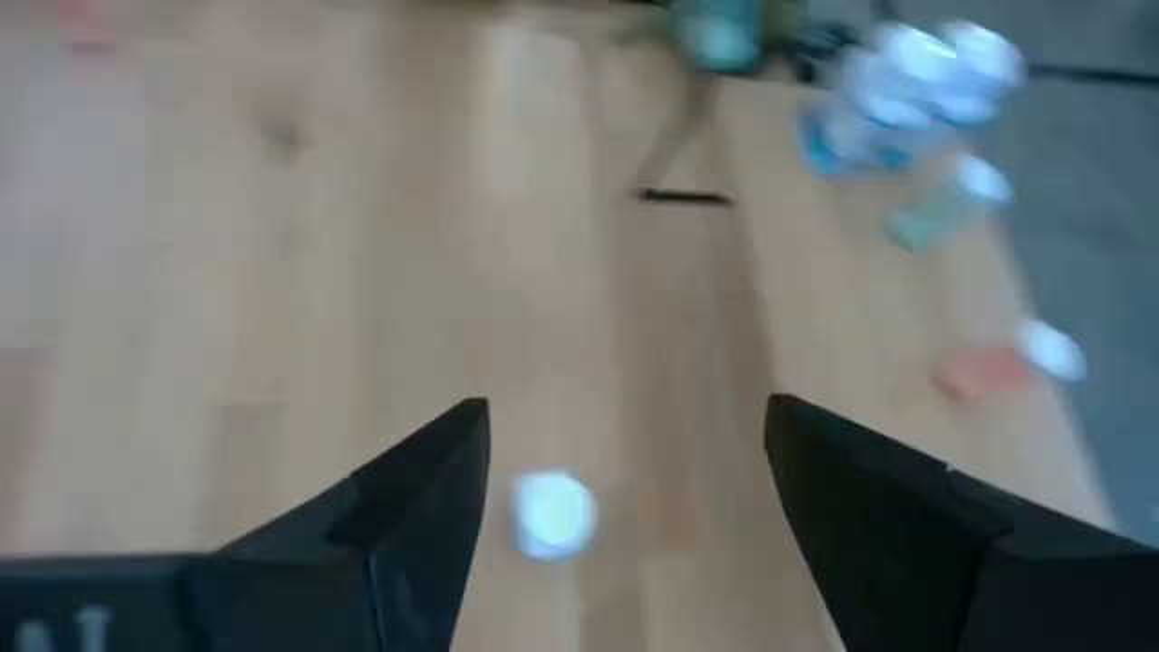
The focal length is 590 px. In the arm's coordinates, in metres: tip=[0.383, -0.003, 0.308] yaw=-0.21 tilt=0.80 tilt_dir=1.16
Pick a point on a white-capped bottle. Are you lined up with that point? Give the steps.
White-capped bottle: at (551, 511)
Where the gripper would land, going straight down: (497, 532)
Offset right in the picture ≈ 0.022 m
Offset up in the picture ≈ 0.006 m
Picture right, in the arm's axes = (cos(yaw), sin(yaw)) = (cos(-0.21), sin(-0.21)) = (0.978, -0.208)
Picture up, in the arm's axes = (-sin(yaw), cos(yaw)) = (0.208, 0.978)
Move = offset right × picture right + offset up × picture up = 0.022 × (0.978, -0.208) + 0.006 × (0.208, 0.978) = (0.023, 0.001) m
Goal = tip + move = (0.383, -0.003) + (0.023, 0.001) = (0.406, -0.002) m
Length of the move = √(0.023² + 0.001²) = 0.023 m
Lined up (within 0.02 m)? 0.023 ≥ 0.02, so no
